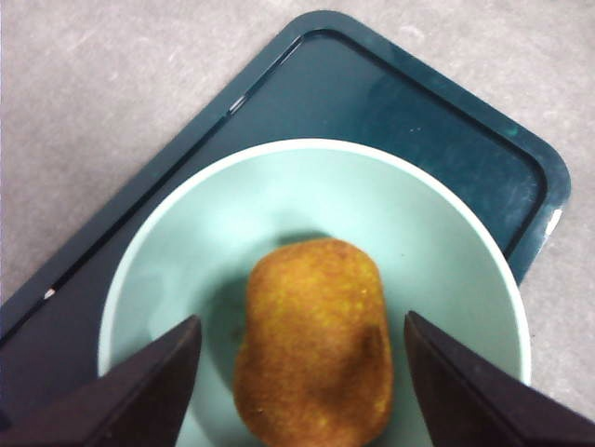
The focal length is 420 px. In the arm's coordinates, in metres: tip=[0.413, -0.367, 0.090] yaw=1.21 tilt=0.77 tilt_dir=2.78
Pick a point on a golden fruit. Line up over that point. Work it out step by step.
Golden fruit: pixel (312, 339)
Spot straight below the gripper: (307, 331)
Offset right in the image ≈ 0.002 m
Offset up in the image ≈ -0.002 m
Image right, in the arm's axes = (cos(yaw), sin(yaw)) = (cos(1.21), sin(1.21)) = (0.353, 0.936)
Image up, in the arm's axes = (-sin(yaw), cos(yaw)) = (-0.936, 0.353)
Move = offset right × image right + offset up × image up = 0.002 × (0.353, 0.936) + (-0.002) × (-0.936, 0.353) = (0.003, 0.001) m
Goal = tip + move = (0.413, -0.367) + (0.003, 0.001) = (0.416, -0.366) m
Length of the move = √(0.003² + 0.001²) = 0.003 m
Lined up to begin with (within 0.02 m)? 0.003 < 0.02, so yes
